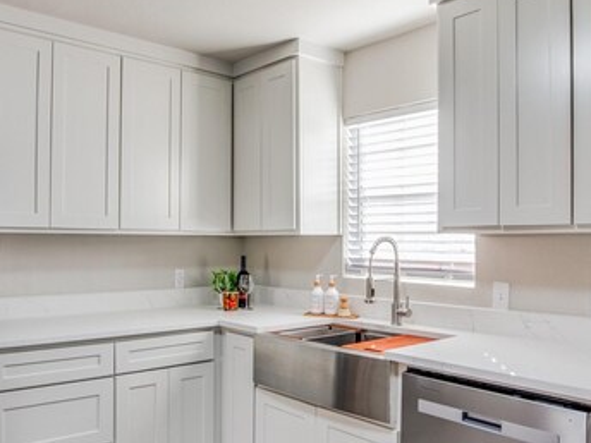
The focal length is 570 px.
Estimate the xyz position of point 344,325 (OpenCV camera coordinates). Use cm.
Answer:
(23, 51, 282)

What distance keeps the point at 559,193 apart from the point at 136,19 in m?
2.03

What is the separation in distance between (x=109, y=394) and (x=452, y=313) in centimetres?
159

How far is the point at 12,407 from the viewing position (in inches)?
85.5

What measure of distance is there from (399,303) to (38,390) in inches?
64.8

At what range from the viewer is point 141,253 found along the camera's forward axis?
3.32m

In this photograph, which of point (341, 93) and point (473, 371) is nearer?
point (473, 371)

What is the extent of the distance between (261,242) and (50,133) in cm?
154

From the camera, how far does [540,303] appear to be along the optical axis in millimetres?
2428

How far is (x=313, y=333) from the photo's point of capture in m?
2.79

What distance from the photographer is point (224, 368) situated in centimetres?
286

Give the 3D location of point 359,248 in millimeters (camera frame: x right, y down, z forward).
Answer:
(357, 153, 3273)

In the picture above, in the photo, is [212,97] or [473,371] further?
[212,97]

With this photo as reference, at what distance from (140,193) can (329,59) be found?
1.30 metres

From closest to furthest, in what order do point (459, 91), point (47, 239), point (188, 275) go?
point (459, 91) < point (47, 239) < point (188, 275)

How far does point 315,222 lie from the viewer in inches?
125

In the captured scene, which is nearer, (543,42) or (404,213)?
(543,42)

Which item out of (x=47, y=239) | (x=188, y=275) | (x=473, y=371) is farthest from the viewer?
(x=188, y=275)

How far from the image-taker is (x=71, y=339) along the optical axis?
2322 mm

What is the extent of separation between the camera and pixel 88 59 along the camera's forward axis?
280 centimetres

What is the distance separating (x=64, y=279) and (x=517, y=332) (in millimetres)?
2244

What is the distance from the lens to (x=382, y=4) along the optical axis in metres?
2.65

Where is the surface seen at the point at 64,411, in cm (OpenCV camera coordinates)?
(-98, 80, 231)
